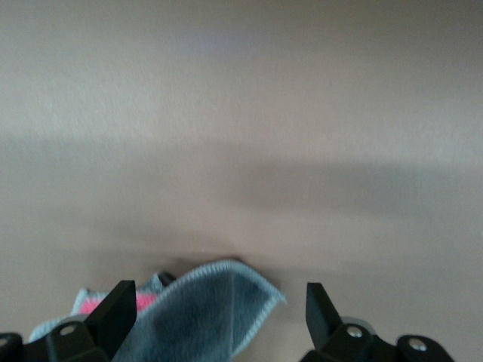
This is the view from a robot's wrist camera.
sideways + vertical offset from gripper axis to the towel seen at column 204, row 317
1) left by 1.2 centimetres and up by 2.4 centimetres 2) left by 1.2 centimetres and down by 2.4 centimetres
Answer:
2)
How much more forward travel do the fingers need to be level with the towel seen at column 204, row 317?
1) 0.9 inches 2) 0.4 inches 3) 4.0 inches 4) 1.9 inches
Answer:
2)
